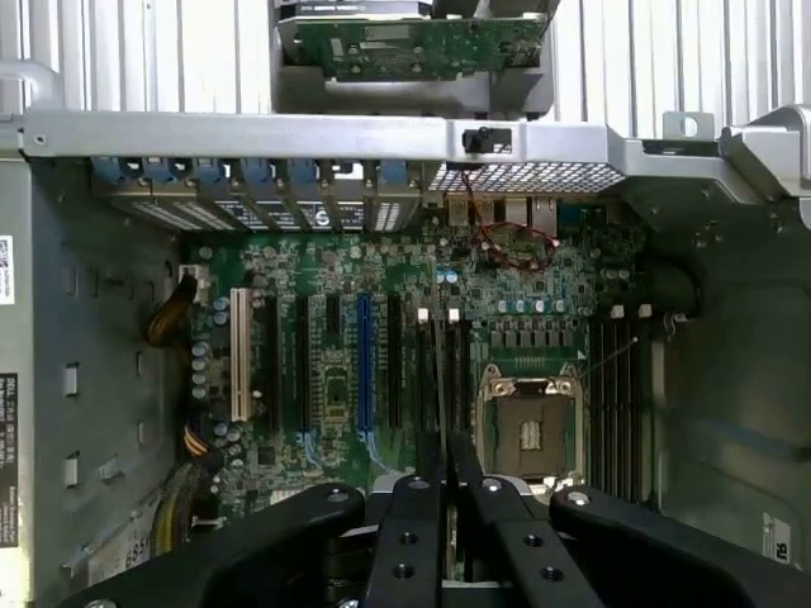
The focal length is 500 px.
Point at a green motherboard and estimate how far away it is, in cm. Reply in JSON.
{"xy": [338, 405], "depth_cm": 34.5}
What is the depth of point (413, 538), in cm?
8.8
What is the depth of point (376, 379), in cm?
34.8
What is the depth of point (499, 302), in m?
0.347
